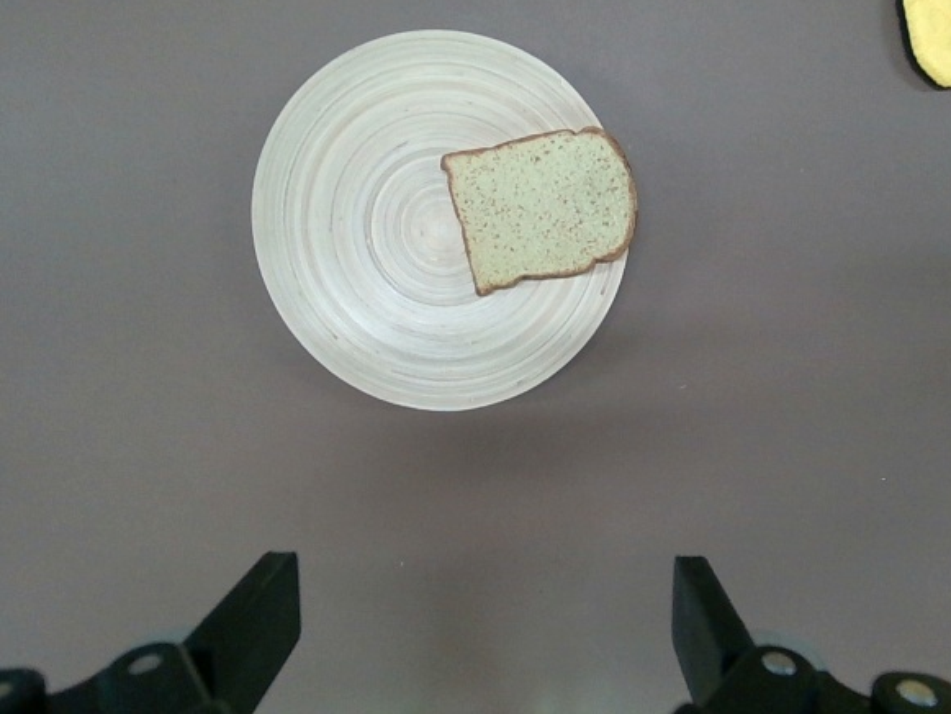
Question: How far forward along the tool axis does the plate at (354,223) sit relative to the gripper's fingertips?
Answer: roughly 37.4 cm

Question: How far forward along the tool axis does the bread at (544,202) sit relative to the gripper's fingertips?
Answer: roughly 34.1 cm

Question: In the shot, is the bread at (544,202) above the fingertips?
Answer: yes

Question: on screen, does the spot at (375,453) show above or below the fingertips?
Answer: above

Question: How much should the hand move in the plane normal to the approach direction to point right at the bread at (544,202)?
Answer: right by 2.2 cm, up by 13.0 cm

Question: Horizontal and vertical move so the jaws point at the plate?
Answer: left by 13.5 cm, up by 11.7 cm

